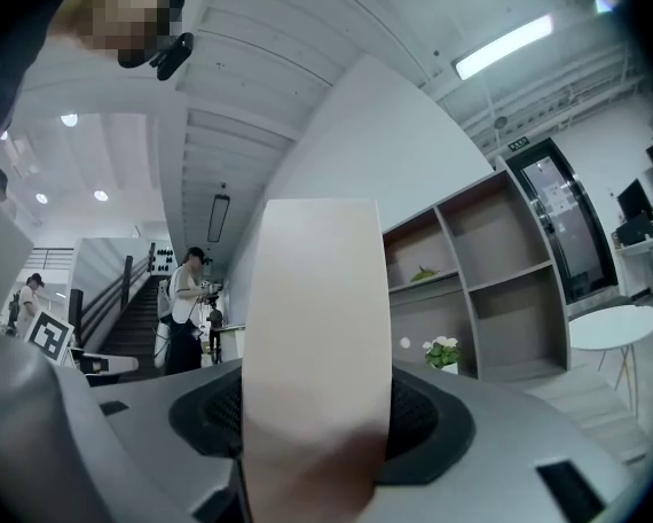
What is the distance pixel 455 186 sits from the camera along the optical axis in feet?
1.825

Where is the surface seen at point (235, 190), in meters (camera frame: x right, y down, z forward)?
(-1.277, -1.018, 2.194)

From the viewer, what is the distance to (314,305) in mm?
74

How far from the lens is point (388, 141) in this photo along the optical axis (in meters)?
0.795

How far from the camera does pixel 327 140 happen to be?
1209mm

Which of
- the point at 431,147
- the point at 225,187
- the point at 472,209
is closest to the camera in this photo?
the point at 472,209

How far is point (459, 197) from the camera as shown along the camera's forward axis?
47.2cm

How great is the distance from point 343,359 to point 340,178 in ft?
3.797

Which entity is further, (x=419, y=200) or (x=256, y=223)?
(x=256, y=223)

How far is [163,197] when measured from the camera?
5.197 ft

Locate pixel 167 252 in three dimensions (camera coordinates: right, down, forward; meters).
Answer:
(-6.542, -0.454, 5.580)

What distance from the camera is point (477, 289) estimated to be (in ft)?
1.306

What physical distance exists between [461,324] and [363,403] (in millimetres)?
651

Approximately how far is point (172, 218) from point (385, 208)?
9.359 feet

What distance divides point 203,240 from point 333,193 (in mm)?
3187

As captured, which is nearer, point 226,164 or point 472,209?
point 472,209

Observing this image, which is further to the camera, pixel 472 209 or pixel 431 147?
pixel 431 147

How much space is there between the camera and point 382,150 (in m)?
0.829

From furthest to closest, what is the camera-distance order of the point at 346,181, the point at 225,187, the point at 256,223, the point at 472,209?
the point at 256,223, the point at 225,187, the point at 346,181, the point at 472,209

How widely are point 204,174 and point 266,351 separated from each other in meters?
2.545

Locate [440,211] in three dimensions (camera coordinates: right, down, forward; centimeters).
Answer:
(37.4, -16.6, 51.0)

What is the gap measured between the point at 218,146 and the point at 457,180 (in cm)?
215.6

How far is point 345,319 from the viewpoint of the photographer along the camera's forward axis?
7.2 centimetres
